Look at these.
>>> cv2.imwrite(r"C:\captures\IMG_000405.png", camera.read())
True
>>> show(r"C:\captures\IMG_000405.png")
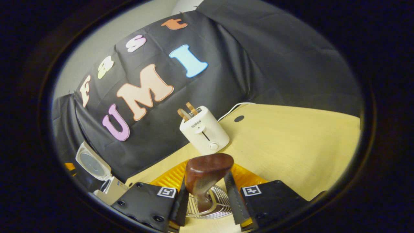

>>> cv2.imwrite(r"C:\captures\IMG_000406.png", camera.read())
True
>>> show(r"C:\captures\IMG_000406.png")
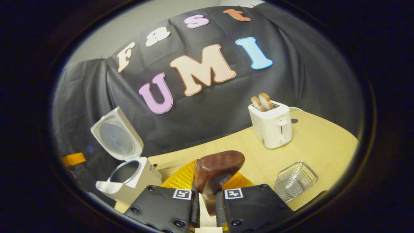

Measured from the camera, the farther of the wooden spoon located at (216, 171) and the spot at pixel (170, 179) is the spot at pixel (170, 179).
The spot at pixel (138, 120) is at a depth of 75 centimeters.
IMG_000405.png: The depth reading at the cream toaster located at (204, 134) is 33 centimeters.
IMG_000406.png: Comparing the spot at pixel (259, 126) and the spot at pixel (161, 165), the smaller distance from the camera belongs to the spot at pixel (259, 126).
